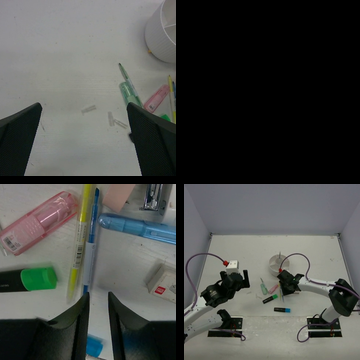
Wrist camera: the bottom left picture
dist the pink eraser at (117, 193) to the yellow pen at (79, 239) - 54 millimeters
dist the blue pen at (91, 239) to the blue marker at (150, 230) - 53 millimeters
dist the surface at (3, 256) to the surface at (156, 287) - 168 millimeters
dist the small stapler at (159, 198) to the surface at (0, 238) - 144 millimeters
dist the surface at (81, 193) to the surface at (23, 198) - 54 millimeters
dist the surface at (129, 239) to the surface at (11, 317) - 201 millimeters
